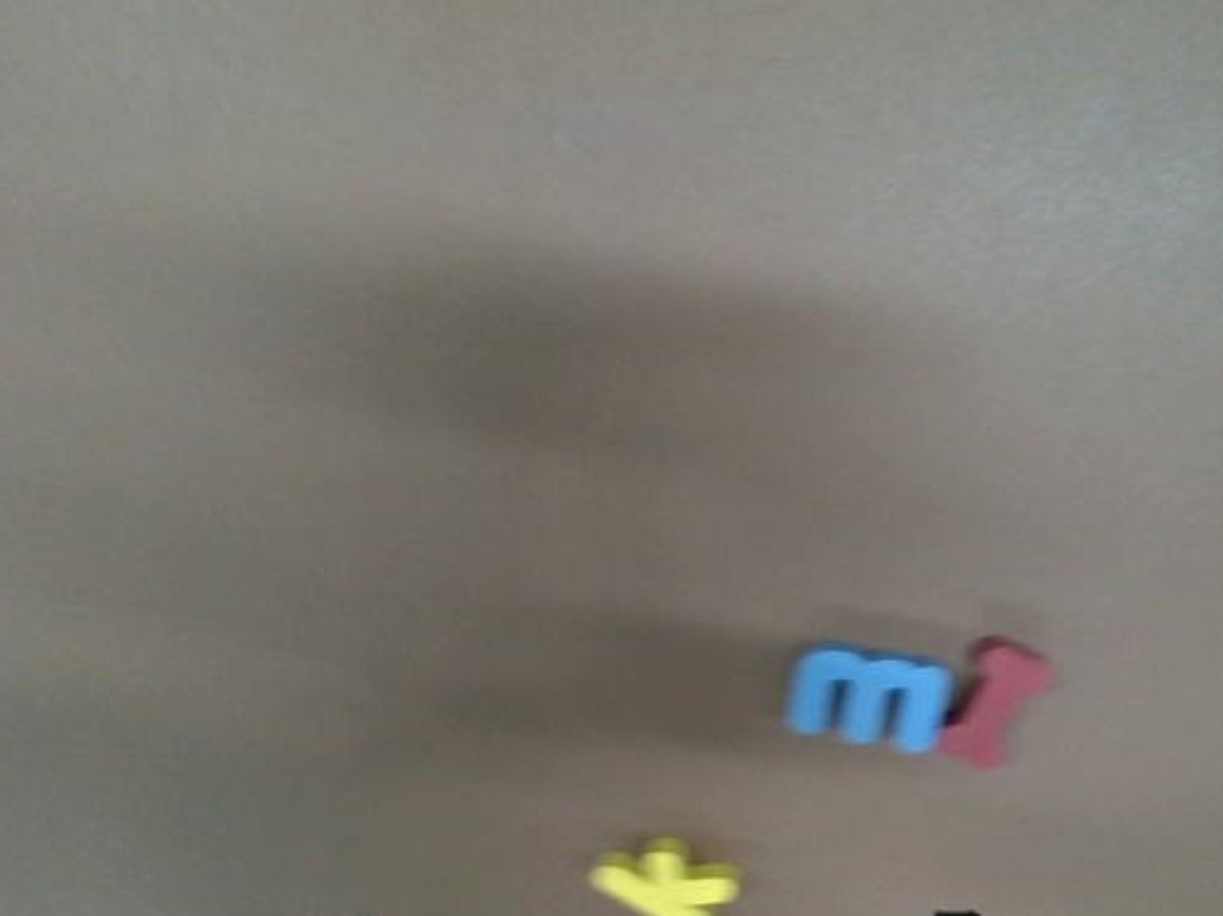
Let me know whether the blue letter exceeds 5 centimeters in width. Reply YES or NO.
NO
What's the biggest dimension of the blue letter (cm)? No need to be exact.
~4 centimeters
Estimate the camera's range to the blue letter. I need it in cm. No need to be exact.
~23 centimeters
